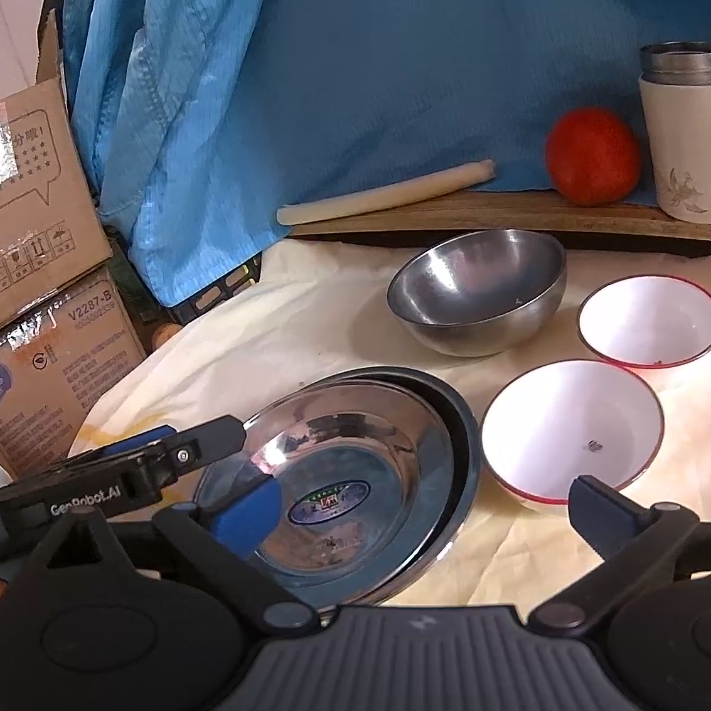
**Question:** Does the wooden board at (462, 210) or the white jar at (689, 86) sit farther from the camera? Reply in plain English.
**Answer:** Comparing the white jar at (689, 86) and the wooden board at (462, 210), the more distant object is the wooden board.

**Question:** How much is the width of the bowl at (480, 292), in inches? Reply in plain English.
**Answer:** The real width of the bowl at (480, 292) is roughly 4.8 in.

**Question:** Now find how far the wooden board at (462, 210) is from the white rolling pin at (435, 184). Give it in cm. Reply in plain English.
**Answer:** The wooden board at (462, 210) lies at a distance from the white rolling pin at (435, 184) of about 4.5 cm.

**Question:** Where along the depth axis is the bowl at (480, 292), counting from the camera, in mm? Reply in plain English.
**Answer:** From the viewpoint of this photo, the bowl at (480, 292) is 346 mm away.

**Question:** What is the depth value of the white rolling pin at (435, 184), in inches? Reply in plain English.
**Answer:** The white rolling pin at (435, 184) appears at a camera distance of 15.4 in.

